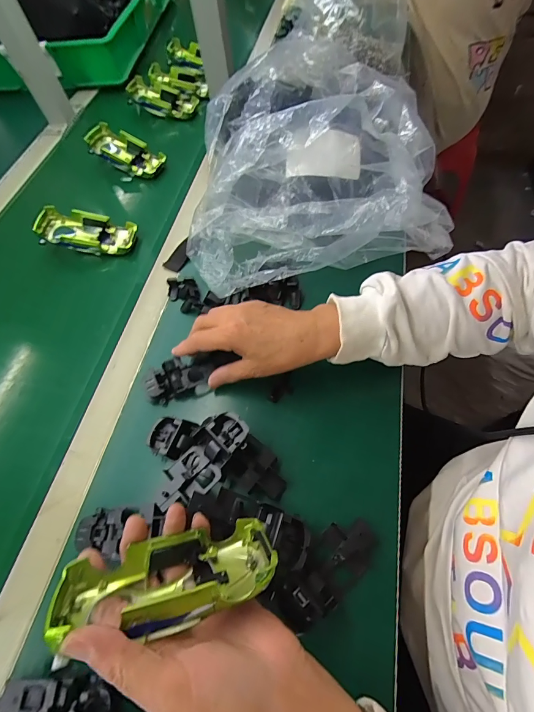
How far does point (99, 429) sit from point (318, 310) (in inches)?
10.50

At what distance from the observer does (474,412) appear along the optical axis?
2.953 ft

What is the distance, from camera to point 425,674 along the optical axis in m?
0.304

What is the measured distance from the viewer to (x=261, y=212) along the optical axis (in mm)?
435

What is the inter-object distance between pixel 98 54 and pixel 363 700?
104.8 centimetres

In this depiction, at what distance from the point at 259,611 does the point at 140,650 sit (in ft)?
0.257

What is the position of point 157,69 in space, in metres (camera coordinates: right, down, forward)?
(-0.224, -0.585, 0.696)

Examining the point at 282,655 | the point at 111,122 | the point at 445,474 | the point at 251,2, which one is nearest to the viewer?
the point at 282,655

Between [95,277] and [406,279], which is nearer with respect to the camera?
[406,279]

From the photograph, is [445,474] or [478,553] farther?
[445,474]

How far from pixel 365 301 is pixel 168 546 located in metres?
0.259

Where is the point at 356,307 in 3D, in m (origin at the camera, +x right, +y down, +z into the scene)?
(0.083, -0.045, 0.317)

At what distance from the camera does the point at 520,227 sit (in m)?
1.551

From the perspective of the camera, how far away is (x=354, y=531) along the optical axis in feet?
0.983

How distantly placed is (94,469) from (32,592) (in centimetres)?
11.2

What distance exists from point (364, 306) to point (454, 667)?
1.021ft

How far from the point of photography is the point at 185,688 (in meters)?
0.167

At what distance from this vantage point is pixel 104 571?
231 millimetres

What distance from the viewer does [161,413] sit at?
388 mm

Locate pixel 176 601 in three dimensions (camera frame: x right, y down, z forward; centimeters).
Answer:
(-5.1, 14.0, 19.4)

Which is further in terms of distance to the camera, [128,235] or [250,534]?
[128,235]

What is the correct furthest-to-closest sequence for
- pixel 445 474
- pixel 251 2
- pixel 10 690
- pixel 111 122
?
pixel 251 2 → pixel 111 122 → pixel 445 474 → pixel 10 690

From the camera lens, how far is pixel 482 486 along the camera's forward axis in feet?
0.988
